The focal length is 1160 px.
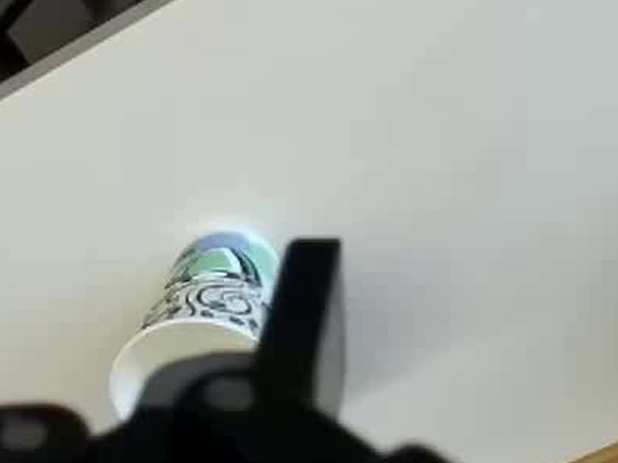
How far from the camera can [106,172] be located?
658 millimetres

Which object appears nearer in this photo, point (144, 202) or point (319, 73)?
point (319, 73)

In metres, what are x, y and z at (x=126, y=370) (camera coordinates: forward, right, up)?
(0.589, -0.088, -0.068)

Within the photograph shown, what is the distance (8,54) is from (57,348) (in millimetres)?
189

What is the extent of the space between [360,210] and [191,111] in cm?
10.9

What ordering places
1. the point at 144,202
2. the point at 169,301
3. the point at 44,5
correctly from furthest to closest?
the point at 44,5 > the point at 144,202 > the point at 169,301

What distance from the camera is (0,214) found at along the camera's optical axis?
0.68 m

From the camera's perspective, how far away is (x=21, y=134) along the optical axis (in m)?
0.65

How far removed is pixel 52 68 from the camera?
0.63 metres

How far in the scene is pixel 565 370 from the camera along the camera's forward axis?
2.316 ft

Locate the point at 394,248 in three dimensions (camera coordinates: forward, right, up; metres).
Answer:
(0.669, 0.050, -0.009)

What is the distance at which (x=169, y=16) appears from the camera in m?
0.61

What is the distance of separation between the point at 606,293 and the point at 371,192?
0.15 m

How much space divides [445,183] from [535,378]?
0.489ft

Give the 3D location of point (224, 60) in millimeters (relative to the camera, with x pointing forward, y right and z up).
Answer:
(618, -44, 91)

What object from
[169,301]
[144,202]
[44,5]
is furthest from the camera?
[44,5]

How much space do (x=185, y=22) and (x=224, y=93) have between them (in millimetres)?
44

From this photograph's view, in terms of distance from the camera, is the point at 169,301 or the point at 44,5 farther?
the point at 44,5

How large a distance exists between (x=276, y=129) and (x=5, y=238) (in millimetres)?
172

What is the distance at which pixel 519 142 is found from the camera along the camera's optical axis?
0.63 m

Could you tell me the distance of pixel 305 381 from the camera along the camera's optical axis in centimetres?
12.6

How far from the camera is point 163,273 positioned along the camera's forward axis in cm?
68.9
